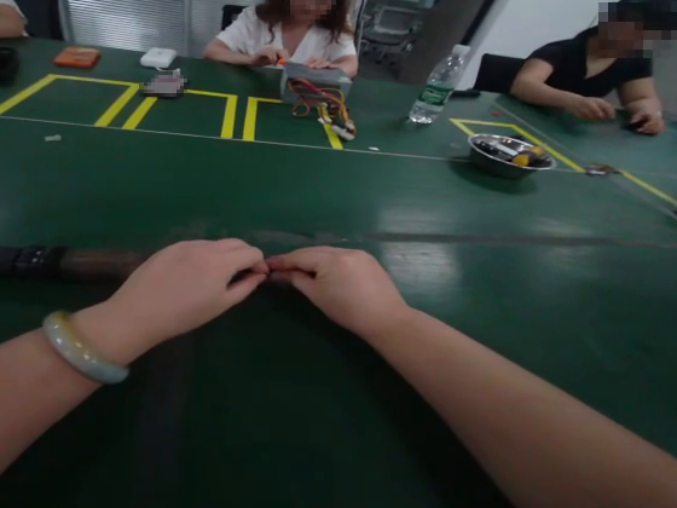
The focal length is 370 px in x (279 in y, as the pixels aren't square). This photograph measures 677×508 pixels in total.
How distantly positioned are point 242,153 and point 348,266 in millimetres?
375

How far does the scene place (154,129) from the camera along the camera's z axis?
57.2cm

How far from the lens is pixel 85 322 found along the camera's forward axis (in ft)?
0.84

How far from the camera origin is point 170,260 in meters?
0.30

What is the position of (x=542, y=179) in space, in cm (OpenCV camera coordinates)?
(39.4, -20.0, 77.9)

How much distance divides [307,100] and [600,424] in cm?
73.7

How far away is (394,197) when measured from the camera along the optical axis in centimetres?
60.5

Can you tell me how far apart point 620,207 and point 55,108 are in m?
1.05

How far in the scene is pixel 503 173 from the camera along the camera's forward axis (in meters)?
0.77

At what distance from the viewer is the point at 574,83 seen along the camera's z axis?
4.436 feet

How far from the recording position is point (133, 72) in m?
0.72

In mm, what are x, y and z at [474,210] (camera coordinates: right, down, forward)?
(211, -95, 629)

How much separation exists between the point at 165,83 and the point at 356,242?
2.175 feet

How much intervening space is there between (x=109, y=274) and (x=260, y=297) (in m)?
0.14

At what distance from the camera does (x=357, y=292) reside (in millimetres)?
343

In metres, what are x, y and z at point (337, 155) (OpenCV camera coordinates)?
(-0.001, -0.235, 0.657)

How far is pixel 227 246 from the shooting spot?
318mm
